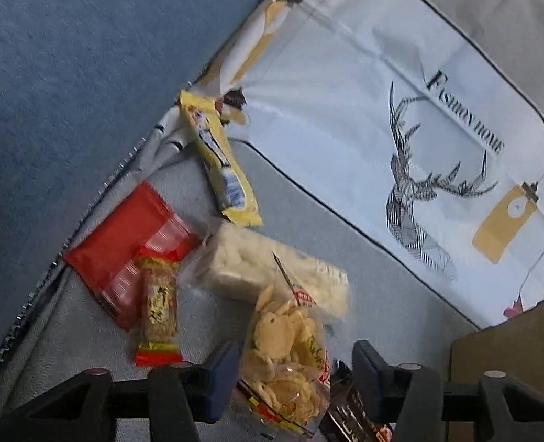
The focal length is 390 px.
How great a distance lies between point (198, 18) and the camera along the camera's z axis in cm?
20.2

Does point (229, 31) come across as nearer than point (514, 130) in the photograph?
Yes

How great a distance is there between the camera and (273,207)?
0.324m

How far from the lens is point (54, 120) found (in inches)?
4.21

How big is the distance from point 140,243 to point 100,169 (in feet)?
0.230

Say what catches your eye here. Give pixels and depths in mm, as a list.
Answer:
- chips bag [288, 366]: 194 mm

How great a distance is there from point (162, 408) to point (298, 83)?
39.6 centimetres

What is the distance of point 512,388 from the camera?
75mm

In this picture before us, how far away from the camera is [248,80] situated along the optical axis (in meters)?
0.406

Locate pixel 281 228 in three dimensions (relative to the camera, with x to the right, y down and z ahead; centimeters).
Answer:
(0.8, 0.6, 31.6)

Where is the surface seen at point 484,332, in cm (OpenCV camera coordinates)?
(21.0, 10.8, 33.4)

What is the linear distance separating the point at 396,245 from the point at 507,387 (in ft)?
1.065

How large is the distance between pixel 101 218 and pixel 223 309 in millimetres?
97

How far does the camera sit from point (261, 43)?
1.074ft

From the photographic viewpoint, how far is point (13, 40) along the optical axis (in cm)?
8.3

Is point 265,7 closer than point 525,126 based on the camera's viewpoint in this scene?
Yes

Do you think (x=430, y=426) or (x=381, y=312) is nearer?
(x=430, y=426)

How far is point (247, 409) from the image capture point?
0.686ft
